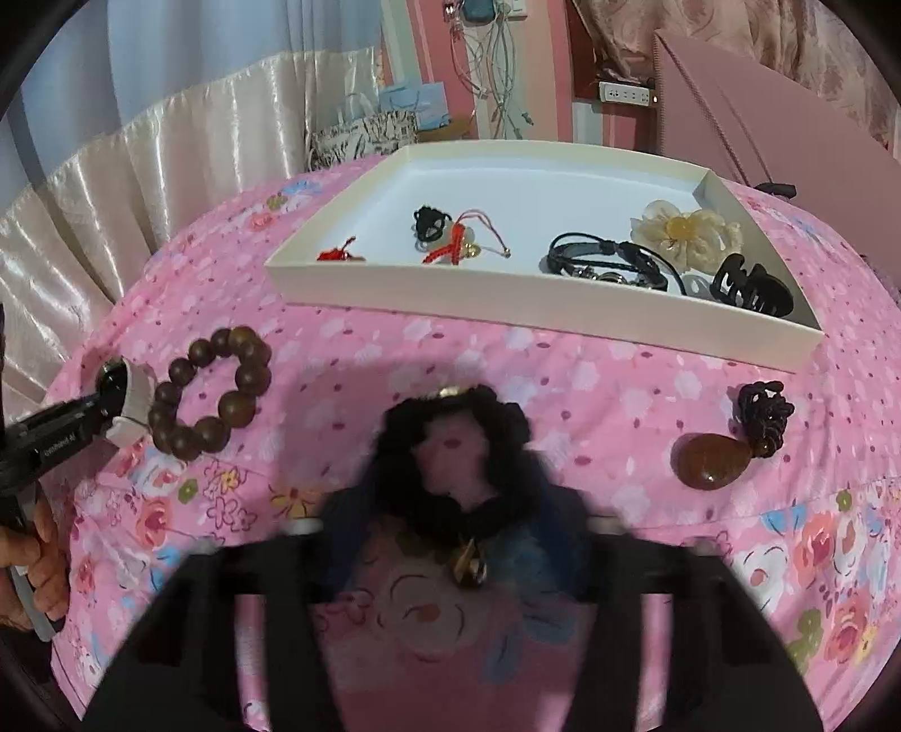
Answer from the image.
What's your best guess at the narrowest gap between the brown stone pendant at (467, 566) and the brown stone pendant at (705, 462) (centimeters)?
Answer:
7.9 centimetres
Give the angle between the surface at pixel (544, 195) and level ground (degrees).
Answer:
3 degrees
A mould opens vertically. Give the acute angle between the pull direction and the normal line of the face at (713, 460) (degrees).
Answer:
3 degrees
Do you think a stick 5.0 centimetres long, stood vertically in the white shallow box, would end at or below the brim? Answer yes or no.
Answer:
no
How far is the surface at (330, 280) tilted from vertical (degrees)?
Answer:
0 degrees
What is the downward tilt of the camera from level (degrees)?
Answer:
48 degrees
